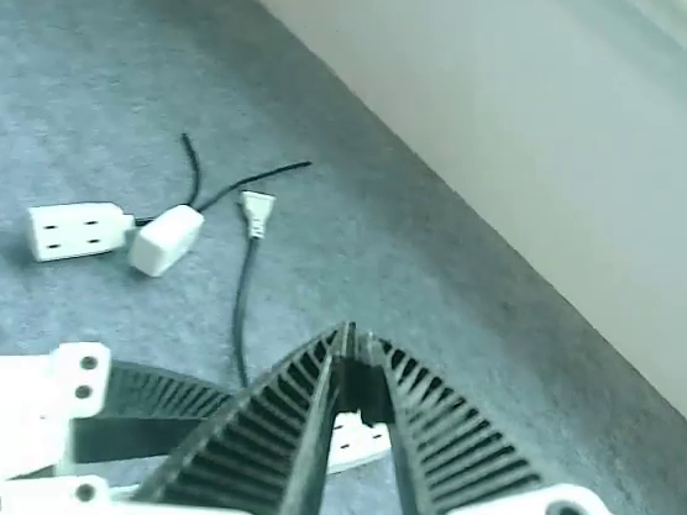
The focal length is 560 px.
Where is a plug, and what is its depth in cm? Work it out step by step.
Location: (78, 229)
Opposite edges: (78, 204), (82, 255)
Apparent size = sqrt((82 - 78)**2 + (255 - 204)**2) = 51 px
Actual size ~ 3.1 cm
Distance from the camera = focal length * actual size / apparent size = 560 * 3.1 / 51 = 34.0 cm
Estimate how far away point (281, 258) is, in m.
0.411
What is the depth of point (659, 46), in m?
0.402
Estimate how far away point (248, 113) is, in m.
0.490
